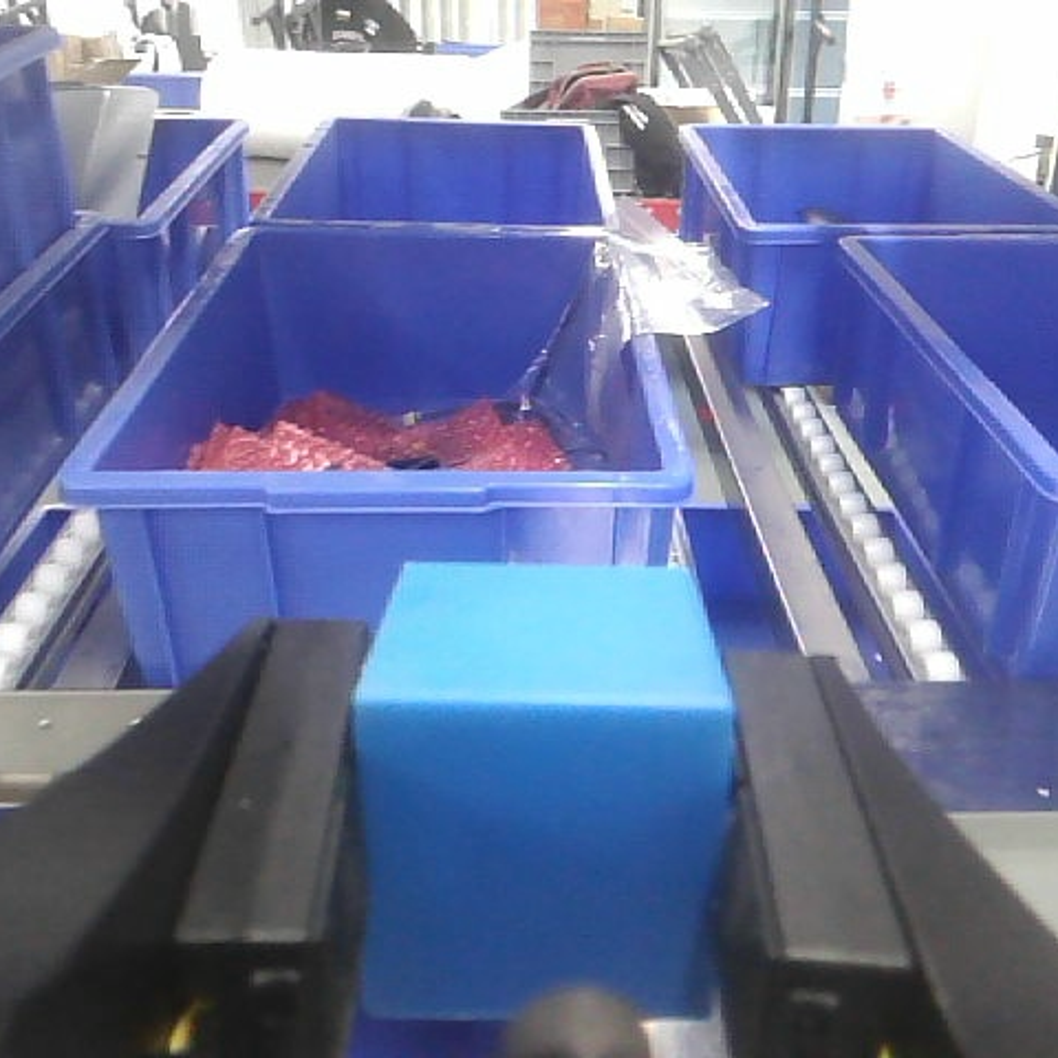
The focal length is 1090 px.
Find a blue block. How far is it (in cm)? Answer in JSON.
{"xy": [543, 770], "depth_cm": 9.9}
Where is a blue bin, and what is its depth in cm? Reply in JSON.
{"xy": [391, 474], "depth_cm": 59.5}
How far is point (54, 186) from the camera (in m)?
0.897
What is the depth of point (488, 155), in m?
1.379
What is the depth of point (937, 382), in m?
0.782
